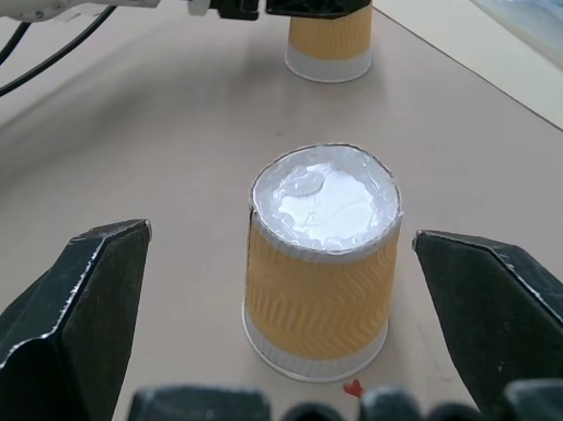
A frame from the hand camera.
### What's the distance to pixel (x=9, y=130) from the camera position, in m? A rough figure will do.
0.30

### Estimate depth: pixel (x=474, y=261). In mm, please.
81

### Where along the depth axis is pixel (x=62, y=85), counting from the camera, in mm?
335

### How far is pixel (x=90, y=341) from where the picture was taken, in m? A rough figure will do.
0.06

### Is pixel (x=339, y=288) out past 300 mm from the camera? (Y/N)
N

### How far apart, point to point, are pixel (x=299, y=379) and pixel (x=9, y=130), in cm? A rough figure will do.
27

